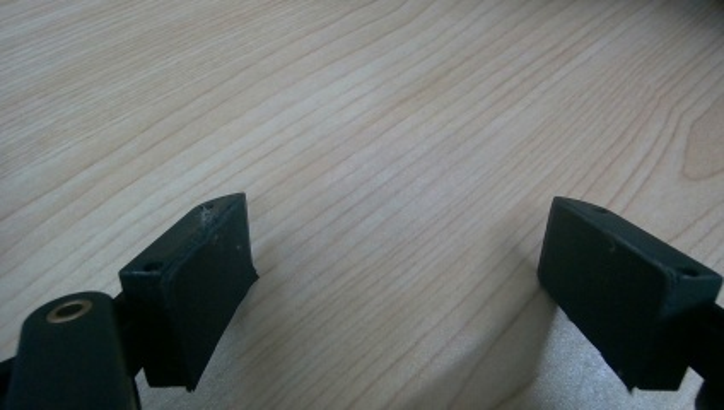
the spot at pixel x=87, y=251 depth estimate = 4 inches
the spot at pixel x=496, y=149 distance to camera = 5 inches
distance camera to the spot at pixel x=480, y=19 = 6 inches
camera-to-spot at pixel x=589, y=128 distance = 5 inches
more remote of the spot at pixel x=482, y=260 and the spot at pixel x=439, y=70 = The spot at pixel x=439, y=70
